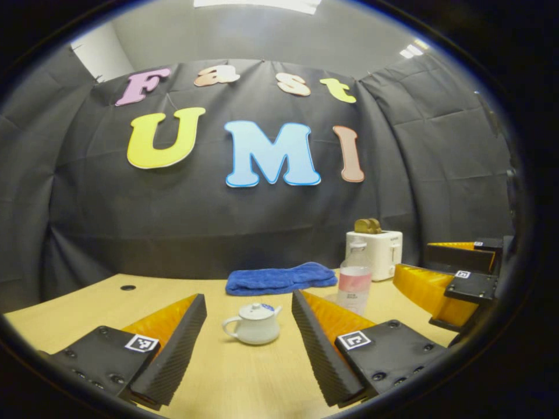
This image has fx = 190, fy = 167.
- the spot at pixel (139, 237) distance from lens (millimeters): 545
- the spot at pixel (210, 305) z-depth (millimeters): 397
- the spot at pixel (199, 95) distance to camera (millimeters): 690
- range to the spot at pixel (192, 220) (millimeters): 612
